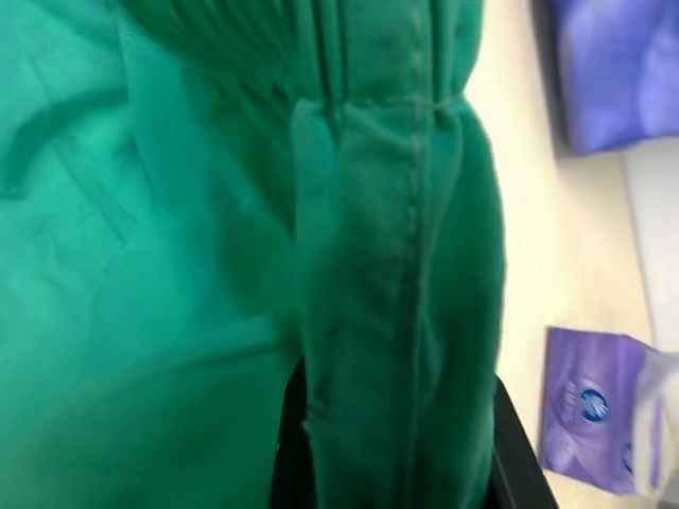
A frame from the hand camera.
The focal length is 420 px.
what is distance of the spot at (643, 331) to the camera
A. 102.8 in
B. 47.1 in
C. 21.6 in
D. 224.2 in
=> C.
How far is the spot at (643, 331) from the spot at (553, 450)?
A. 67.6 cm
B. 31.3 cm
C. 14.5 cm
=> B.
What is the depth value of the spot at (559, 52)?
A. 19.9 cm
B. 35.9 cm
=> B.
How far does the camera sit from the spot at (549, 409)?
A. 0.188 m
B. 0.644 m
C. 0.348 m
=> C.
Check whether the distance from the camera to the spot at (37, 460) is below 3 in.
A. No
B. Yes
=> A.
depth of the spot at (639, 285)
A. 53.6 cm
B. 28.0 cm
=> A.
